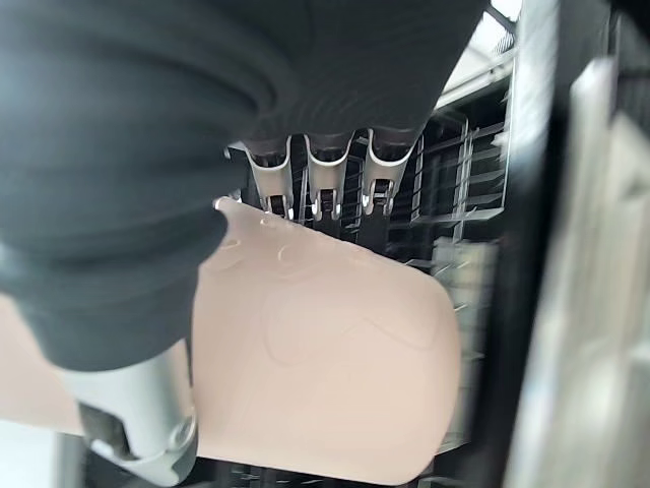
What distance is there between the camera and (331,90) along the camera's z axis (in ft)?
0.227

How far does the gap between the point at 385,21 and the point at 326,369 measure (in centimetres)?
7.9

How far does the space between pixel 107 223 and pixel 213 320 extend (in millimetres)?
47

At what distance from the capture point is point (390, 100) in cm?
7.3

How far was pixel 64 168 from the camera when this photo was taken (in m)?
0.041

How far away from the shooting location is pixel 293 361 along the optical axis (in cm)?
8.8

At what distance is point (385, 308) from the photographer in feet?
0.309

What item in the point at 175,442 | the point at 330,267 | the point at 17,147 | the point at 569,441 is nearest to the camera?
the point at 17,147

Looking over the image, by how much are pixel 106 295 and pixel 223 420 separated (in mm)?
55

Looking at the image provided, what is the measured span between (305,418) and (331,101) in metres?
0.081

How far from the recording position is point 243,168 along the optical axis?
62 millimetres

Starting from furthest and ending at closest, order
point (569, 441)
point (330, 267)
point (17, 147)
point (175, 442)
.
1. point (569, 441)
2. point (330, 267)
3. point (175, 442)
4. point (17, 147)

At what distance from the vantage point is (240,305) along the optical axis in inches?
3.48

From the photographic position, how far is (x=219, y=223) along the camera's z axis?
0.211 feet

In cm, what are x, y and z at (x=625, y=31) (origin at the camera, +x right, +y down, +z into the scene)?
(18.2, -13.3, 17.9)

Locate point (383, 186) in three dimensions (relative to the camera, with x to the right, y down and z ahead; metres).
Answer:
(0.031, -0.032, 0.138)

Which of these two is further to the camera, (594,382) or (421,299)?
(594,382)

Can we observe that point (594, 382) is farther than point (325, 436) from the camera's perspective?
Yes

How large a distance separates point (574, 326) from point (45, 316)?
7.90 inches

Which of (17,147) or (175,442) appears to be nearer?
(17,147)

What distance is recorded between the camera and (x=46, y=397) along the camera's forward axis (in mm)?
79

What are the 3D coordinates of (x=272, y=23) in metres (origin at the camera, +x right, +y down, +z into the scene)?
(-0.006, -0.036, 0.049)
